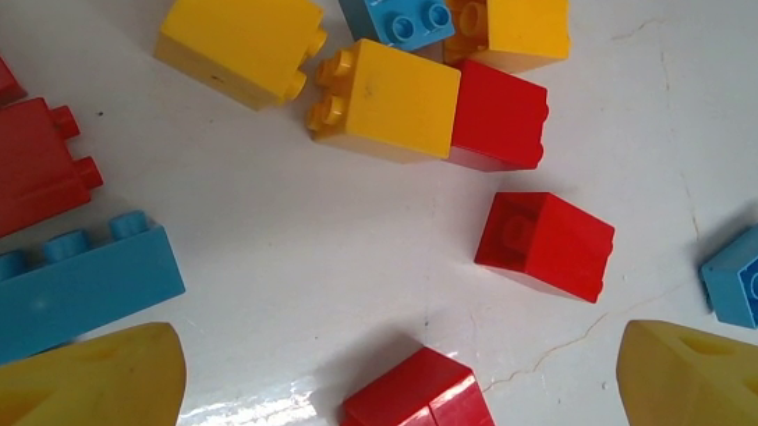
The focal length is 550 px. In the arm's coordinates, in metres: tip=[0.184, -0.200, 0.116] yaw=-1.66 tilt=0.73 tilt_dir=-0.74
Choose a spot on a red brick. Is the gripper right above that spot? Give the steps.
Red brick: pixel (418, 423)
Spot straight below the gripper: (252, 282)
Offset right in the picture ≈ 0.046 m
Offset up in the picture ≈ -0.043 m
Picture right, in the arm's axes = (cos(yaw), sin(yaw)) = (cos(-1.66), sin(-1.66)) = (-0.089, -0.996)
Picture up, in the arm's axes = (-sin(yaw), cos(yaw)) = (0.996, -0.089)
Move = offset right * picture right + offset up * picture up = 0.046 * (-0.089, -0.996) + (-0.043) * (0.996, -0.089) = (-0.047, -0.042) m
Goal = tip + move = (0.184, -0.200) + (-0.047, -0.042) = (0.137, -0.242) m
Length of the move = sqrt((-0.047)^2 + (-0.042)^2) = 0.063 m
Lined up (within 0.02 m)? 0.063 >= 0.02, so no
